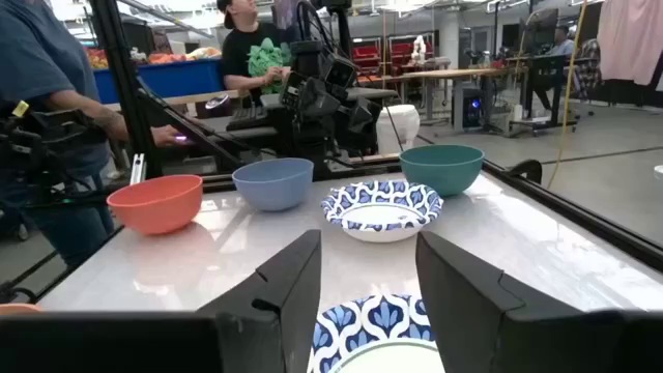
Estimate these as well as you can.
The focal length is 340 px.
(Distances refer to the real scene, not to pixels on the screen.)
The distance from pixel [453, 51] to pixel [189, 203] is 474 cm.
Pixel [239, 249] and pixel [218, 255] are 3 cm apart.
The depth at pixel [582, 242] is 44 cm.
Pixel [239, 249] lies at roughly 50 cm from the camera.
